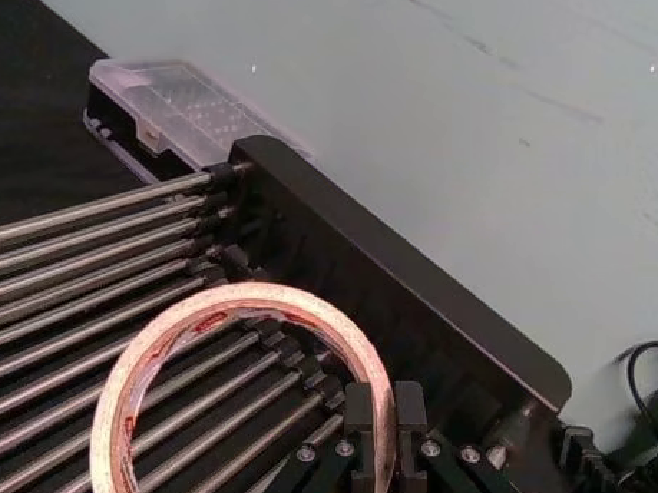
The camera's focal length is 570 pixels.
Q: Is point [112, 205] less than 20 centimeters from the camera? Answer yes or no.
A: no
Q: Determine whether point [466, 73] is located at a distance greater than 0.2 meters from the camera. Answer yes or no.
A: yes
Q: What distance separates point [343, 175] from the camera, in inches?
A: 16.5 inches
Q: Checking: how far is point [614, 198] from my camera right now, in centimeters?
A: 30.1 centimeters
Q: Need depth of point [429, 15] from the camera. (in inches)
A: 13.3 inches
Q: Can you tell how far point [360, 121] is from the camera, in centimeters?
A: 39.3 centimeters
